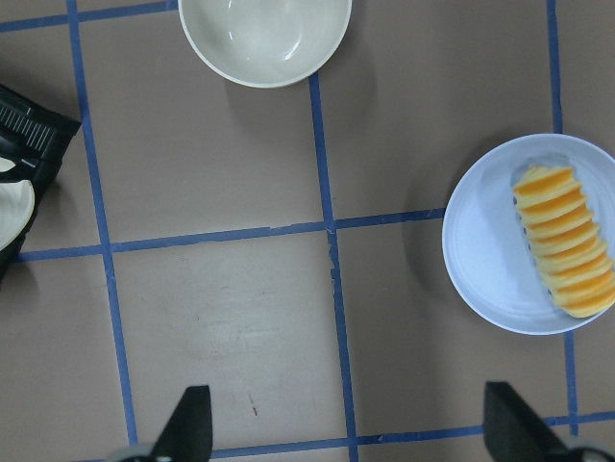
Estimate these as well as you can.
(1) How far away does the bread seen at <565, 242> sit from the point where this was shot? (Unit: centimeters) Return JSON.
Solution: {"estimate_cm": 42.4}
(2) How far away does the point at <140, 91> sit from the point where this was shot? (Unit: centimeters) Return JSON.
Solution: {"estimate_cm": 45.8}
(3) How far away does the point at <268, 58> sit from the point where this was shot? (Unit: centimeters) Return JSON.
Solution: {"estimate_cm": 44.7}
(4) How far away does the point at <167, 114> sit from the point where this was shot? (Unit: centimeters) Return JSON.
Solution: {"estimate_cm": 46.0}
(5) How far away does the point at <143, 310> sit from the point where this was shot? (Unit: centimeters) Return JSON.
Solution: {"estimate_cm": 48.0}
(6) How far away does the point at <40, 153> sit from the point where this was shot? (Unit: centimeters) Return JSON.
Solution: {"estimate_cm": 44.3}
